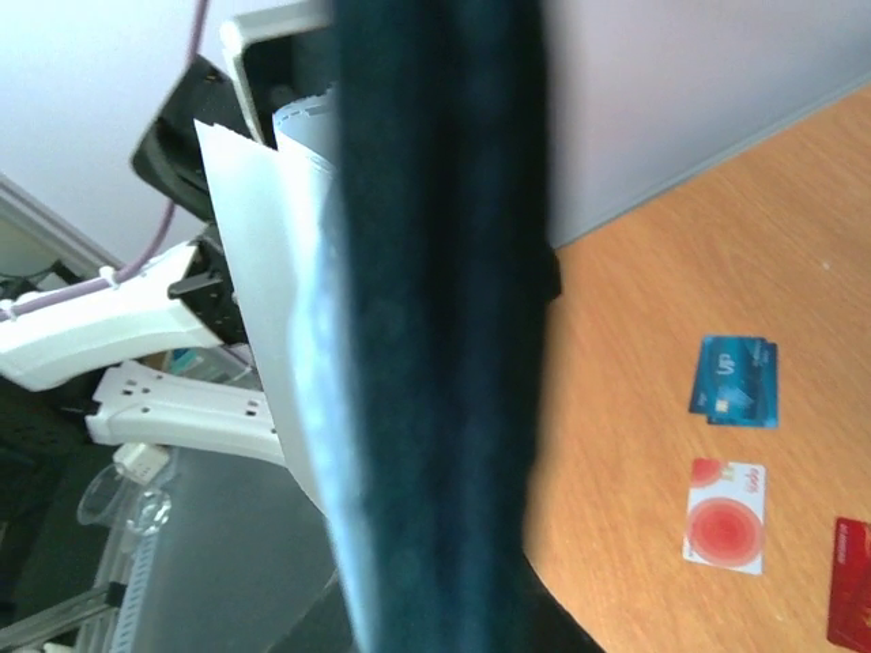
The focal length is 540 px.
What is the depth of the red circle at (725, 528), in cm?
40.5
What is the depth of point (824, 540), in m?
0.379
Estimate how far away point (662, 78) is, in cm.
63.7
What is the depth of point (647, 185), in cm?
73.7
